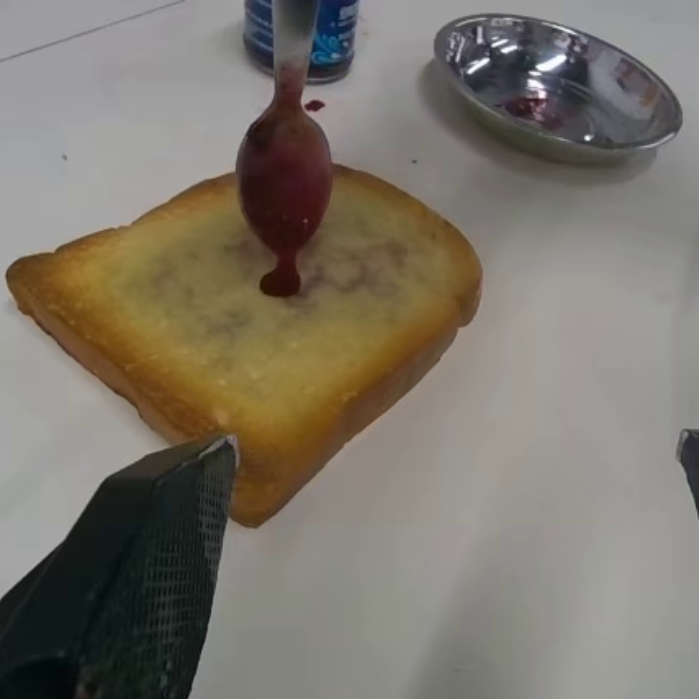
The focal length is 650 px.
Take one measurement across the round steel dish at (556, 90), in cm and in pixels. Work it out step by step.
Real size ≈ 13.8 cm
Opposite edges: (433, 46), (675, 134)
Size in pixels = sqrt((675 - 433)^2 + (134 - 46)^2) = 258 px
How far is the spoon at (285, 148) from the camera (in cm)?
18.1
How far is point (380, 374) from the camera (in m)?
0.20
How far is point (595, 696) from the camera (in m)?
0.17
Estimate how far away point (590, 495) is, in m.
0.21
